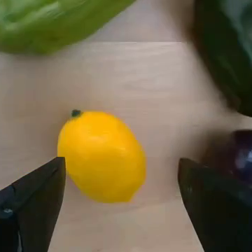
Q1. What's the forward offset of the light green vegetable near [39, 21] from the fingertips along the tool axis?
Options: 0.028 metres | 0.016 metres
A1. 0.016 metres

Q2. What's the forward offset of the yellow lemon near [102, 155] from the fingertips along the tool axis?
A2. 0.021 metres.

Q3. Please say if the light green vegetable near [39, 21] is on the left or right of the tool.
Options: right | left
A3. left

